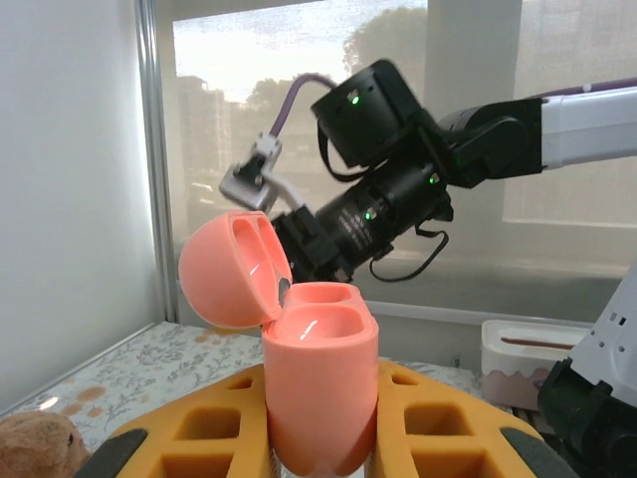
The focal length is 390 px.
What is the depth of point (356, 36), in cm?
74.7
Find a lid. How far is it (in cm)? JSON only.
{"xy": [235, 274], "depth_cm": 6.9}
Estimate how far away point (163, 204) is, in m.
0.88
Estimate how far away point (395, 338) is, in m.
0.84
